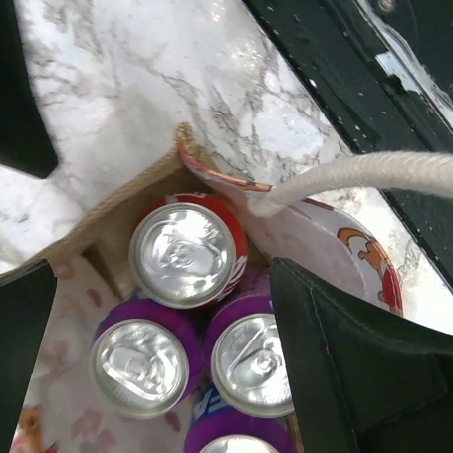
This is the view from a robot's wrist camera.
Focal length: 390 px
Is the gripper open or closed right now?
The gripper is open, with its dark fingers spread apart.
Grasp planning: width of the red can near 186,253 (centimetres)? No need to be exact. Leave out the unit.
6
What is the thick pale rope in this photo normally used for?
It is a handle, normally used for carrying the bag.
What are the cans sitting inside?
The cans are inside a bag with a rope handle and a printed pattern.
